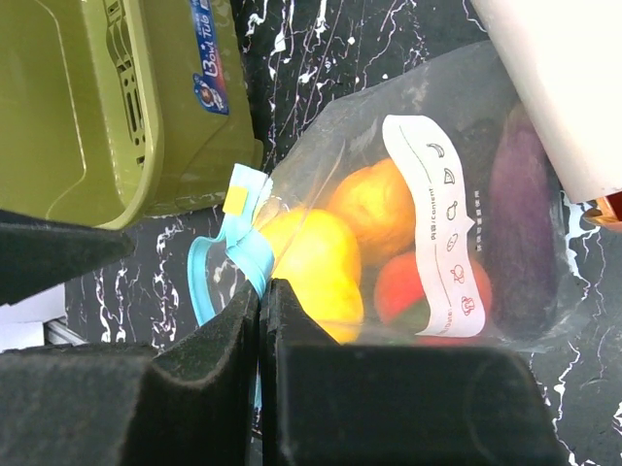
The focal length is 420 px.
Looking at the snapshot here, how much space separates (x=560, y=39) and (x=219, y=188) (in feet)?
1.03

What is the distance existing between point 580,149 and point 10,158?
20.60 inches

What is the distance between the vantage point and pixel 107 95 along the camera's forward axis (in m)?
0.54

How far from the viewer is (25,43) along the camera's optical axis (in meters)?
0.48

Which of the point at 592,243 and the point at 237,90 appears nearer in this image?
the point at 592,243

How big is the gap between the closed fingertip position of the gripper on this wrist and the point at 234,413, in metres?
0.07

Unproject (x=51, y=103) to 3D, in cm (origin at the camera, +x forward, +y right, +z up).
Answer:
(49.7, -31.8, 15.9)

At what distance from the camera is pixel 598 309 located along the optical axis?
0.32 meters

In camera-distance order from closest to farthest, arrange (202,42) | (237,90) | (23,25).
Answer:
(202,42)
(237,90)
(23,25)

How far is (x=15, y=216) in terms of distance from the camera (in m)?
0.18

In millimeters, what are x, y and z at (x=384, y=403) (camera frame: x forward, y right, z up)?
(32, 5, -13)

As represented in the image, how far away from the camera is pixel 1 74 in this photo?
45.4 centimetres

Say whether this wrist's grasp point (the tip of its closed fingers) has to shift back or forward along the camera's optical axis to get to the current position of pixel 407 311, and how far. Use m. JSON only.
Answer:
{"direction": "forward", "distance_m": 0.047}

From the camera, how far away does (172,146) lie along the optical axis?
32.0 cm

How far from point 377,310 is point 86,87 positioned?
1.714 feet

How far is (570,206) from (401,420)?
0.35 m

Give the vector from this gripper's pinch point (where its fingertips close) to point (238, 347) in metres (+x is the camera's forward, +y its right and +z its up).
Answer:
(-0.060, 0.002, -0.005)

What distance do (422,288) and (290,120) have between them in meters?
0.28

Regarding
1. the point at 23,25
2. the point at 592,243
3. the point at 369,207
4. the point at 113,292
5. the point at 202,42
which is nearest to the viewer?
the point at 369,207

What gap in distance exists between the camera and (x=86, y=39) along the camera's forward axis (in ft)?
1.76

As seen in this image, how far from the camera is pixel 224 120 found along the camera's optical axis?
0.38m

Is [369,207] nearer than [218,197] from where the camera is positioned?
Yes

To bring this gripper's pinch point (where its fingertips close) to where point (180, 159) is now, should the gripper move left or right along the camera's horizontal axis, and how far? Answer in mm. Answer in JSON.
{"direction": "left", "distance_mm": 87}

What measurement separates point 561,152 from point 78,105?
54.8 centimetres

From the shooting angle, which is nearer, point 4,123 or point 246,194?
point 246,194

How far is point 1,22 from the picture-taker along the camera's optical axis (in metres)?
0.46

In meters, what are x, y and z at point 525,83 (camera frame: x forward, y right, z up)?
(0.169, 0.083, 0.058)
